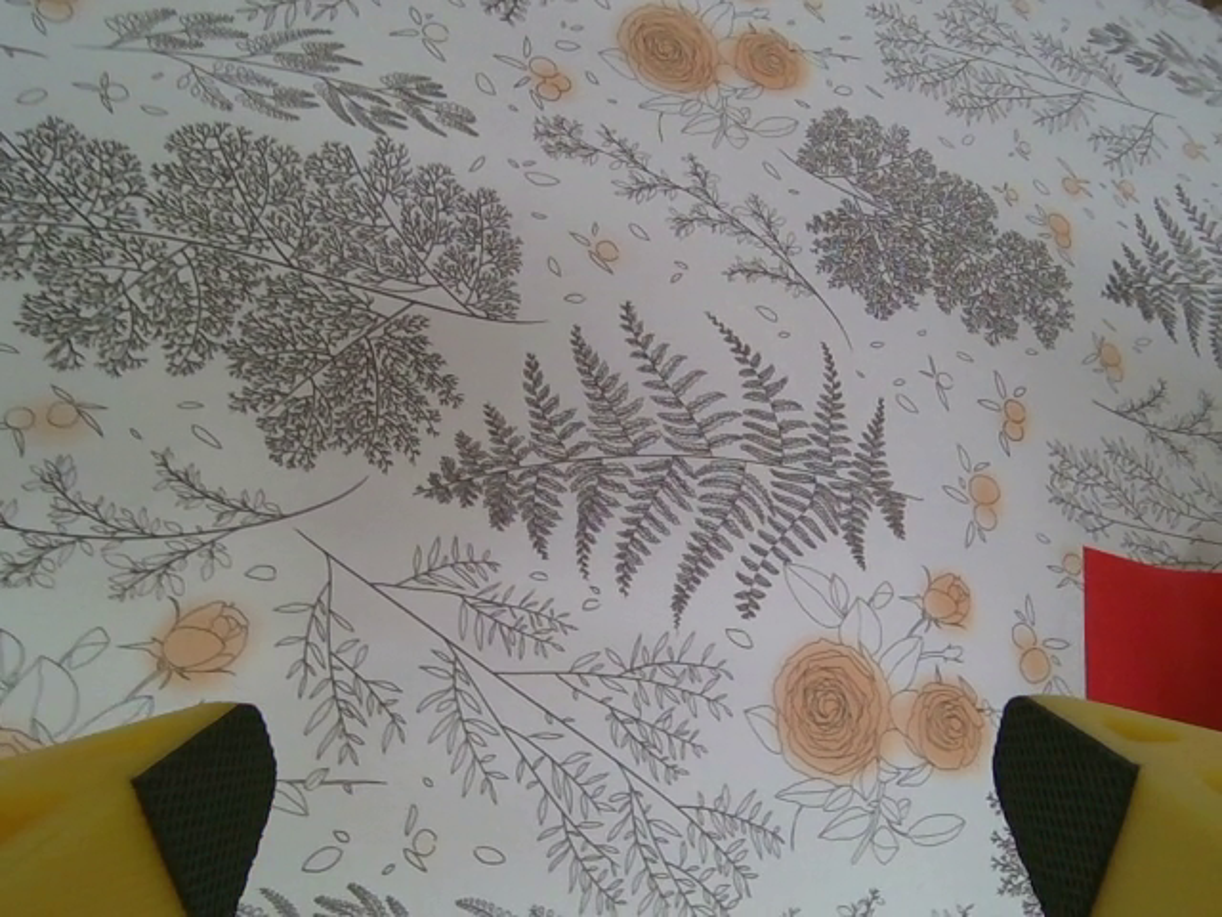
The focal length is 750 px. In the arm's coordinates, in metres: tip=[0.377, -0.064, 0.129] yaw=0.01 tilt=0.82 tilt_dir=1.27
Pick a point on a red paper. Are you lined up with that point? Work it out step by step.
Red paper: pixel (1152, 616)
Spot straight below the gripper: (497, 719)
Gap right in the image ≈ 0.238 m
Gap up in the image ≈ 0.031 m
Image right, in the arm's axes = (cos(yaw), sin(yaw)) = (cos(0.01), sin(0.01)) = (1.000, 0.010)
Image up, in the arm's axes = (-sin(yaw), cos(yaw)) = (-0.010, 1.000)
Move = gap right · image right + gap up · image up = 0.238 · (1.000, 0.010) + 0.031 · (-0.010, 1.000) = (0.238, 0.033) m
Goal = tip + move = (0.377, -0.064) + (0.238, 0.033) = (0.615, -0.031) m
Distance to move = √(0.238² + 0.033²) = 0.240 m
Lined up (within 0.02 m)? 0.240 ≥ 0.02, so no
